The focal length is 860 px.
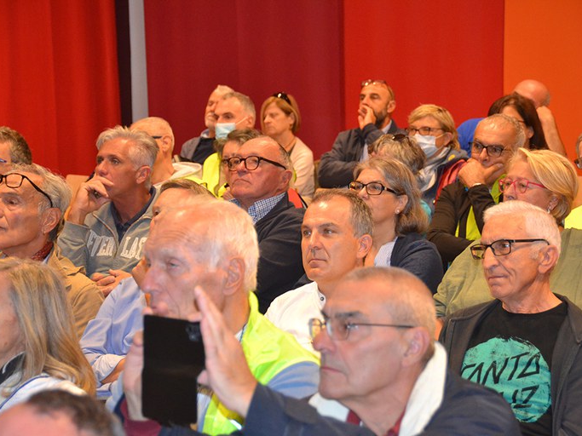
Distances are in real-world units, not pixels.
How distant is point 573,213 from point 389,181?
34.4 inches

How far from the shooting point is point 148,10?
7070mm

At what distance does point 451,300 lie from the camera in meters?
3.32

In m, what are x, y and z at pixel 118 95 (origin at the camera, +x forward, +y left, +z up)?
(7.12, 1.43, 1.02)

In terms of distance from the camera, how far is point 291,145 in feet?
18.6

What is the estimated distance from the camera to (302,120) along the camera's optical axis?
6.77m

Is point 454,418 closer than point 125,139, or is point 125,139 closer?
point 454,418

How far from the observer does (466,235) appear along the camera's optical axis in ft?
13.6

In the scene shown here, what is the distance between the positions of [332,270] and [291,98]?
3.01 meters

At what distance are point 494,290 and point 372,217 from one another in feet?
2.77

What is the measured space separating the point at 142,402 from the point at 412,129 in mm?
3501

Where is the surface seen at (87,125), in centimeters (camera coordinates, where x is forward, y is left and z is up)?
(702, 167, 76)

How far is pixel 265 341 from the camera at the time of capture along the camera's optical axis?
83.6 inches

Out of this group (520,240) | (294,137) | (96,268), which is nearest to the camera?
(520,240)

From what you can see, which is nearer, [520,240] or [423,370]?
[423,370]

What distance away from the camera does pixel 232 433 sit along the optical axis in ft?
5.86

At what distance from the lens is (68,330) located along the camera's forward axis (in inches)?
95.2

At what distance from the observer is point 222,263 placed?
6.86 ft

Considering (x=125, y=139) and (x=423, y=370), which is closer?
(x=423, y=370)

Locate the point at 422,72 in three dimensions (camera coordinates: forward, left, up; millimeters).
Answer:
(6270, -962, 1065)

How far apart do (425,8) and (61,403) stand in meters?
5.35

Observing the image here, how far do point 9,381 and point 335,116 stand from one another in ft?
15.6

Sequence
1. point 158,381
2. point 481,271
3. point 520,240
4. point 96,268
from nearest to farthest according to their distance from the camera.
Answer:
point 158,381 < point 520,240 < point 481,271 < point 96,268
